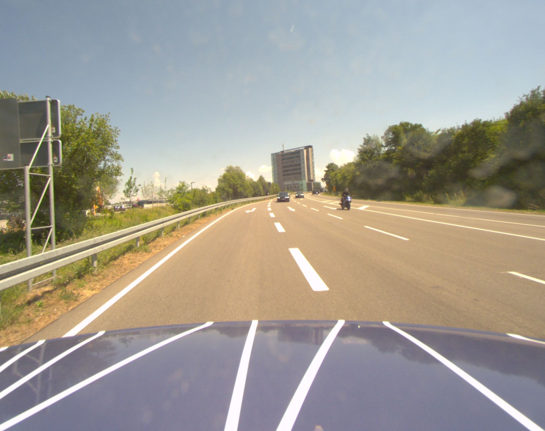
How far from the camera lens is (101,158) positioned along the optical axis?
12724 millimetres

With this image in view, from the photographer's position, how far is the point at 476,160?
74.0 feet

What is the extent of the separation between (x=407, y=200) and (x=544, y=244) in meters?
22.7

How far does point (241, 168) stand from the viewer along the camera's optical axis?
6922cm

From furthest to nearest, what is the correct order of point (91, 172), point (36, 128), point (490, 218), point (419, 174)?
point (419, 174), point (91, 172), point (490, 218), point (36, 128)

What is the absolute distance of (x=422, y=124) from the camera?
35835 millimetres

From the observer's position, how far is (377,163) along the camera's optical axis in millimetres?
39900

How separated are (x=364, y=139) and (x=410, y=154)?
12605 millimetres

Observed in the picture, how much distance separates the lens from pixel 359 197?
146 ft

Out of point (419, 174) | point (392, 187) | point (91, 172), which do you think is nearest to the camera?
point (91, 172)

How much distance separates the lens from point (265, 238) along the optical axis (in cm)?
935

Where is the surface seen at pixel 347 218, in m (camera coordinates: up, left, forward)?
(-0.11, -4.17, 14.86)

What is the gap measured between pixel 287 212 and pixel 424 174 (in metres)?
19.3

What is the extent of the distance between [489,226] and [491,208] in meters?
9.87

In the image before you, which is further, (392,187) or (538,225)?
(392,187)

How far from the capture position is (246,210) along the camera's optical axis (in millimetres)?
23384

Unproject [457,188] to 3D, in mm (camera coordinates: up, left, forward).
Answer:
(2553, -16723, 24310)

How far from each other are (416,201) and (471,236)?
2050 cm

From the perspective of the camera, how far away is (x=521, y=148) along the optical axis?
1876 centimetres

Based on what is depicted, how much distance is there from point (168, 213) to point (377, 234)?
27600mm

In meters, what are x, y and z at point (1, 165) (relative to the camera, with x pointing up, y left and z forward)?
(0.60, 3.33, 2.86)

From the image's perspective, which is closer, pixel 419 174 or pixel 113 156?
pixel 113 156

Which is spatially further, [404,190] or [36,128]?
[404,190]
